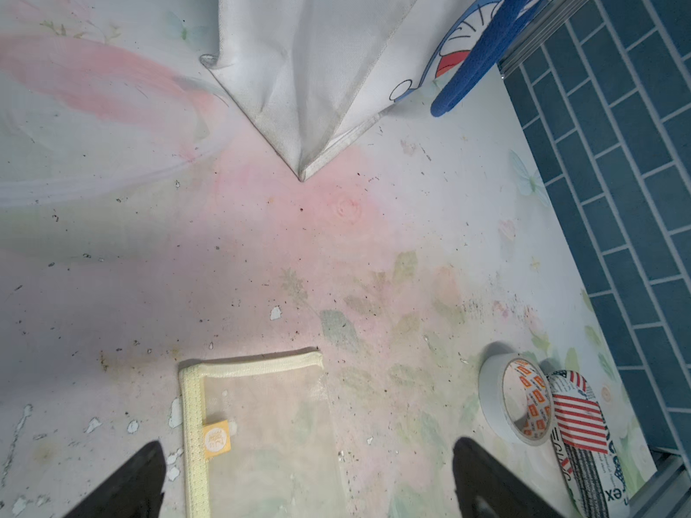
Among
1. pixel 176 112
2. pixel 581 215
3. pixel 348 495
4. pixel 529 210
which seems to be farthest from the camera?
pixel 581 215

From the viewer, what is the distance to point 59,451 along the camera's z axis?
0.509 feet

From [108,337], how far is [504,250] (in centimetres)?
49.1

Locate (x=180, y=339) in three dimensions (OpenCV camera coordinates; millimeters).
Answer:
(-128, 58, 209)

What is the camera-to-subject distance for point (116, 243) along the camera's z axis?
20.6cm

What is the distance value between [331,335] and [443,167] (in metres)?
0.300

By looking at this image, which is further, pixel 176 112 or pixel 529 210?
pixel 529 210

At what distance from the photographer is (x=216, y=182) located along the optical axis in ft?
0.866

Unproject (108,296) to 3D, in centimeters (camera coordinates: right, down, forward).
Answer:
(-17.3, 2.6, 19.3)

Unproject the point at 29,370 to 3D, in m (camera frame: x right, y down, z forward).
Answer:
(-0.201, 0.066, 0.159)

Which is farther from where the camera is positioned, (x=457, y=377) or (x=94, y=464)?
(x=457, y=377)

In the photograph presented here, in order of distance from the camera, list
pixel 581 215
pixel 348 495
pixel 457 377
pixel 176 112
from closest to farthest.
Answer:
pixel 348 495 → pixel 176 112 → pixel 457 377 → pixel 581 215

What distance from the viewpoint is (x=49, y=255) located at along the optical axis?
0.182 m

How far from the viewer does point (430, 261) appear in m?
0.377

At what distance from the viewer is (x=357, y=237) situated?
32.9cm

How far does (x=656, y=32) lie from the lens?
54.3 centimetres

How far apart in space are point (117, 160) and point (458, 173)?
428 millimetres

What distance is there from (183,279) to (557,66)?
0.773 metres

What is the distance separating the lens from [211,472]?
0.633ft

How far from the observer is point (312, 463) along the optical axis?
23.1 cm

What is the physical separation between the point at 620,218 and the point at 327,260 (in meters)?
0.573

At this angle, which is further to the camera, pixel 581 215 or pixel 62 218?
pixel 581 215

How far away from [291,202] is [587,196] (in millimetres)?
598
